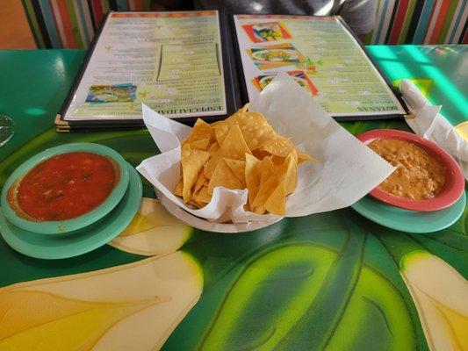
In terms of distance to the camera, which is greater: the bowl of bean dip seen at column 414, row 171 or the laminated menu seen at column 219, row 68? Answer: The laminated menu lies farther out.
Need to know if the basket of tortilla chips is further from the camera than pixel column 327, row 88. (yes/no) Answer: no
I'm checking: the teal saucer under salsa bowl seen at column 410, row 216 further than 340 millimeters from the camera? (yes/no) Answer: yes
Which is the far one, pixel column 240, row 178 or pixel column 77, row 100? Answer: My answer is pixel column 77, row 100.
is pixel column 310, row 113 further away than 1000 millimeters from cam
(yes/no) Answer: no
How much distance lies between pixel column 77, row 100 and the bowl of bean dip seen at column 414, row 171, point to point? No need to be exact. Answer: 429 millimeters
